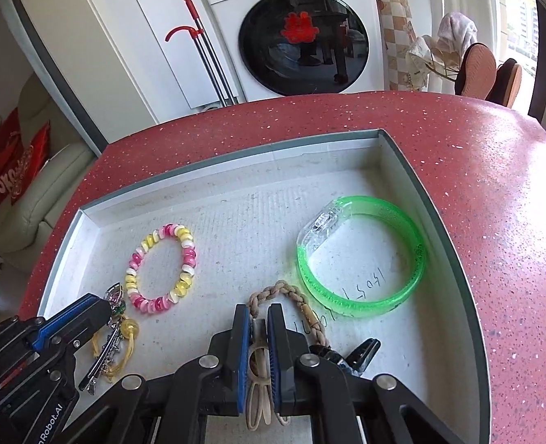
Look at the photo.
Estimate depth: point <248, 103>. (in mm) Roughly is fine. approximately 318 mm
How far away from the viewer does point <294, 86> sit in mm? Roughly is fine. approximately 939 mm
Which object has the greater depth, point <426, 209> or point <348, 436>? point <426, 209>
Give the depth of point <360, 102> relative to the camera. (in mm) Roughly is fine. approximately 266 mm
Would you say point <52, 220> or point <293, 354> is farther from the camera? point <52, 220>
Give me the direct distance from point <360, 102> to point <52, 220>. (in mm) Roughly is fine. approximately 1010 mm
